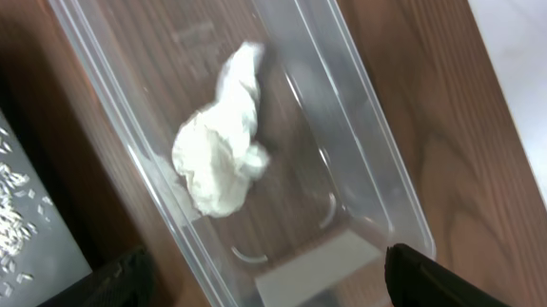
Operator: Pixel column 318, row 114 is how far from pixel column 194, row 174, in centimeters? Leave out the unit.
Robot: 10.8
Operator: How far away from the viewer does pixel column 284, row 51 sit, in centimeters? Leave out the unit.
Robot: 25.5
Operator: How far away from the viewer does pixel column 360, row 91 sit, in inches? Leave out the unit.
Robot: 7.4
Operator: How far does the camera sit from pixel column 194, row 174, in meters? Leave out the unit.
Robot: 0.225
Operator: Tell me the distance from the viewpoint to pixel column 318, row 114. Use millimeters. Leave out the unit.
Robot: 252
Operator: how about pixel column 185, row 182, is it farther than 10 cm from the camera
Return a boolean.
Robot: True
